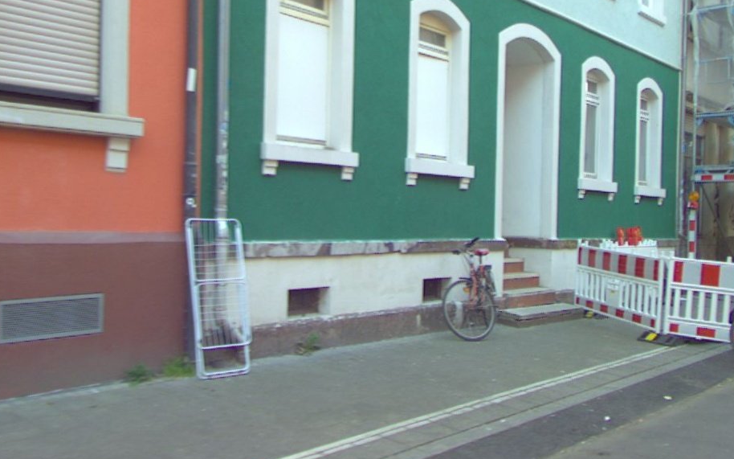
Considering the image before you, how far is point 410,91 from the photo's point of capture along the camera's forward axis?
9287 millimetres

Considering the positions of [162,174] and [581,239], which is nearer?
[162,174]

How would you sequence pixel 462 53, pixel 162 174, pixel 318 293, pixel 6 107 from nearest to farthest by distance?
pixel 6 107
pixel 162 174
pixel 318 293
pixel 462 53

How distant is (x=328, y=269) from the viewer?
26.9 ft

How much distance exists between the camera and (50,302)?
5629 millimetres

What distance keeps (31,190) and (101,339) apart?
1.22 metres

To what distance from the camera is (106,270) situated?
5.99 m

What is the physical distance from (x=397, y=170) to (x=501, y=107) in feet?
8.27

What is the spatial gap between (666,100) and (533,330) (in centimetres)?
764

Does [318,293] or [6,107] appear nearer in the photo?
[6,107]

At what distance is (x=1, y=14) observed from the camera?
5.48 metres

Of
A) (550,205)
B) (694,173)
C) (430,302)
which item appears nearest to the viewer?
(430,302)

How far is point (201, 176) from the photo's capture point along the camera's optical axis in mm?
6844

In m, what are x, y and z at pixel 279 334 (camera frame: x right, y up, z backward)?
(-0.84, -0.96, -7.57)

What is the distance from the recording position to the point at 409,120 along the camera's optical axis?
30.4 ft

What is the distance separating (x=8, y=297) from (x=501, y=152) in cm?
722

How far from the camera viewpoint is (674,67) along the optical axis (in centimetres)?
1622

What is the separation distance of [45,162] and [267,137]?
234 centimetres

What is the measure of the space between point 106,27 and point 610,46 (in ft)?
32.3

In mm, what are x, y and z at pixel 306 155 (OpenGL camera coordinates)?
(-603, 697, -7821)

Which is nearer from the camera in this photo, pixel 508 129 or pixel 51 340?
pixel 51 340

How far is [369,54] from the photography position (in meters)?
8.66

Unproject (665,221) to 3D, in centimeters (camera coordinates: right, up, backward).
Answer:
(559, 15, -1593)
